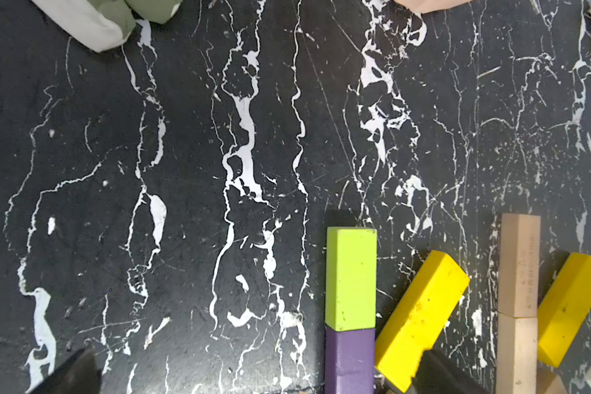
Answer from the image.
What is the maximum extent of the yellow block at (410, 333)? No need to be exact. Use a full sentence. Taking its longest dimension, the yellow block at (410, 333) measures about 4 in.
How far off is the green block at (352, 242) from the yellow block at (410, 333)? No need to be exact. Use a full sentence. The estimated distance from the green block at (352, 242) to the yellow block at (410, 333) is 3 in.
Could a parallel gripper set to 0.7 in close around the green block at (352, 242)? Nope.
